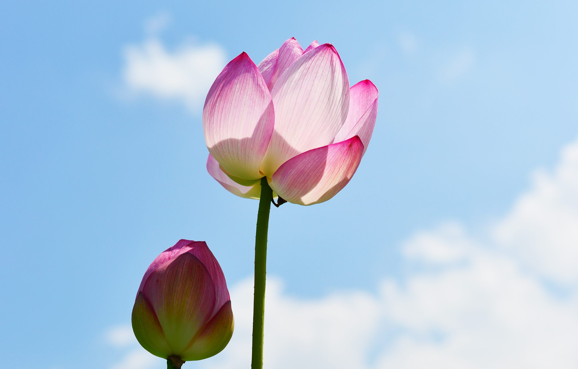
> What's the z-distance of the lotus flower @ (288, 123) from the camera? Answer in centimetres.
About 52.3 centimetres.
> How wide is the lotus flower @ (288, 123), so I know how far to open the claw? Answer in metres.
About 0.150 metres.
